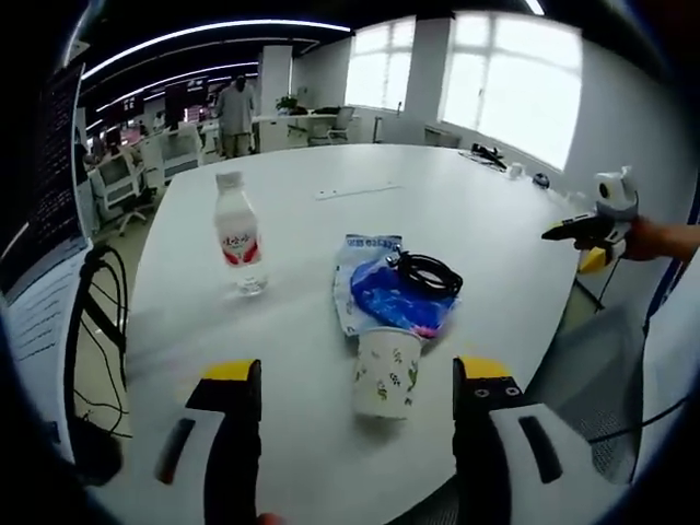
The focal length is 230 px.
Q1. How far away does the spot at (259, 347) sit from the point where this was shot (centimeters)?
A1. Around 24.9cm

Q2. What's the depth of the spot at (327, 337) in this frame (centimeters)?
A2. Around 27.2cm

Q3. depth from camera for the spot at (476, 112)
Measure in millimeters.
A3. Around 2001mm

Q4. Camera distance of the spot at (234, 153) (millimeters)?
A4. Around 2273mm

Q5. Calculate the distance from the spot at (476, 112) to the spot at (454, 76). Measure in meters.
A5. Around 0.584m

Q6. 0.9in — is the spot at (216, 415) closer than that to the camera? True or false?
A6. False

